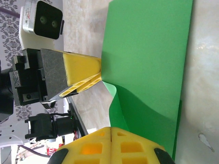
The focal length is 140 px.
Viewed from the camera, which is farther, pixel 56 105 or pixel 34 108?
pixel 56 105

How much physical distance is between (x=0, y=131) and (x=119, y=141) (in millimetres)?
442

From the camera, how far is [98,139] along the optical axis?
0.073 m

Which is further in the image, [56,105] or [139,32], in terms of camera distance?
[56,105]

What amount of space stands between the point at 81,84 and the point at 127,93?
54 mm

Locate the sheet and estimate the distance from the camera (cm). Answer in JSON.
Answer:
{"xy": [147, 51], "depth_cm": 12.2}

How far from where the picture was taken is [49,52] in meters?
0.144

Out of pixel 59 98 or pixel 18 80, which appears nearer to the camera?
pixel 18 80

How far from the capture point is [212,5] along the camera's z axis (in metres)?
0.081

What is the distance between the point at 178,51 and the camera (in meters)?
0.099

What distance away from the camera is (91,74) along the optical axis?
147mm

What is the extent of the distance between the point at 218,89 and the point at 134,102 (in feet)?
0.233

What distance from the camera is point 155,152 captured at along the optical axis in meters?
0.060

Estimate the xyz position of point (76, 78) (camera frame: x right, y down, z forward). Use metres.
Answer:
(-0.034, -0.005, 0.140)

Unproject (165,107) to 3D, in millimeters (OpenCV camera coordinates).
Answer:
(46, 20, 110)

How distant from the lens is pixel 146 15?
12.0 centimetres

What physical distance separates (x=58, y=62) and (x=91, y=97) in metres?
0.173

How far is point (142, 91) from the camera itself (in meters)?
0.127
